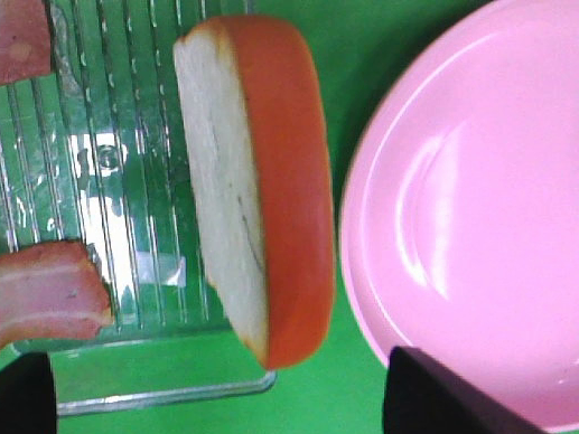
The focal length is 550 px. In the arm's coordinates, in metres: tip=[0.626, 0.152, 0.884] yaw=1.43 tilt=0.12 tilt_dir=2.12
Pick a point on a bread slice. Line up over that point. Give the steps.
Bread slice: pixel (251, 106)
Where the gripper would land: (185, 218)
Gap right in the picture: about 0.009 m
Gap up in the picture: about 0.059 m
Picture right, in the arm's axes = (cos(yaw), sin(yaw)) = (cos(1.43), sin(1.43)) = (0.140, 0.990)
Picture up, in the arm's axes = (-sin(yaw), cos(yaw)) = (-0.990, 0.140)
Move = gap right * picture right + gap up * picture up = 0.009 * (0.140, 0.990) + 0.059 * (-0.990, 0.140) = (-0.057, 0.017) m
New position = tip + move = (0.626, 0.152) + (-0.057, 0.017) = (0.569, 0.169) m
Length of the move = sqrt((-0.057)^2 + 0.017^2) = 0.059 m
Already lined up (within 0.02 m)? 0.059 >= 0.02, so no
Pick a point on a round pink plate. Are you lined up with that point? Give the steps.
Round pink plate: pixel (460, 218)
Where the gripper would land: (185, 218)
Gap right in the picture: about 0.134 m
Gap up in the picture: about 0.002 m
Picture right, in the arm's axes = (cos(yaw), sin(yaw)) = (cos(1.43), sin(1.43)) = (0.140, 0.990)
Picture up, in the arm's axes = (-sin(yaw), cos(yaw)) = (-0.990, 0.140)
Move = gap right * picture right + gap up * picture up = 0.134 * (0.140, 0.990) + 0.002 * (-0.990, 0.140) = (0.017, 0.133) m
New position = tip + move = (0.626, 0.152) + (0.017, 0.133) = (0.643, 0.285) m
Length of the move = sqrt(0.017^2 + 0.133^2) = 0.134 m
Lined up (within 0.02 m)? 0.134 >= 0.02, so no
